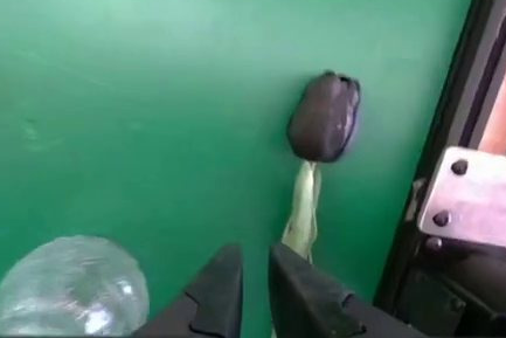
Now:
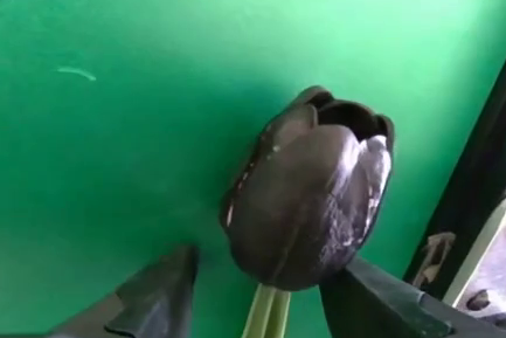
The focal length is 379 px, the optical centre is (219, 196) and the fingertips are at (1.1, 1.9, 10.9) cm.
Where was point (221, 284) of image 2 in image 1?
[275, 174]
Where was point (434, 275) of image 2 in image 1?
[415, 207]
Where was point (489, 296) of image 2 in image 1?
[449, 217]
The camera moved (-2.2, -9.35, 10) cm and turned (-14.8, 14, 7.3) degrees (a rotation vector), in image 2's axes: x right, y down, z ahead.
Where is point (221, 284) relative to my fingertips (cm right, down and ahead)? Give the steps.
In image 1: (275, 174)
Lens distortion: small
Without the rotation = (275, 174) rotated by (14.8, -14, -7.3) degrees = (172, 71)
Disparity in y = 71 − 284 = -213 px
Pixels from centre = 71 − 196 = -125 px
Depth = (focal length × move down − pixels from centre × move ahead) / disparity = (379 × (-9.35) − (-125) × 10) / (-213) = (-3543.65 − (-1250)) / (-213) = -2293.65 / (-213) = 10.8 cm
Right of the camera = (x − centre x) × depth / focal length = (221 − 219) × 10.8 / 379 = 0.1 cm
Down from the camera = (y − centre y) × depth / focal length = (284 − 196) × 10.8 / 379 = 2.5 cm
From the fingertips = (right, down, depth) − fingertips = (0.1, 2.5, 10.8) − (1.1, 1.9, 10.9) = (-1.0, 0.6, -0.1) cm
Between the fingers? yes
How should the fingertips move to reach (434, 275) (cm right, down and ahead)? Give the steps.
In image 1: (415, 207)
Lens distortion: small
Without the rotation = (415, 207) rotated by (14.8, -14, -7.3) degrees = (307, 93)
Disparity in y = 93 − 275 = -182 px
Pixels from centre = 93 − 196 = -103 px
Depth = (focal length × move down − pixels from centre × move ahead) / disparity = (379 × (-9.35) − (-103) × 10) / (-182) = (-3543.65 − (-1030)) / (-182) = -2513.65 / (-182) = 13.8 cm
Right of the camera = (x − centre x) × depth / focal length = (434 − 219) × 13.8 / 379 = 7.8 cm
Down from the camera = (y − centre y) × depth / focal length = (275 − 196) × 13.8 / 379 = 2.9 cm
From the fingertips = (right, down, depth) − fingertips = (7.8, 2.9, 13.8) − (1.1, 1.9, 10.9) = (6.7, 1.0, 2.9) cm
Between the fingers? no
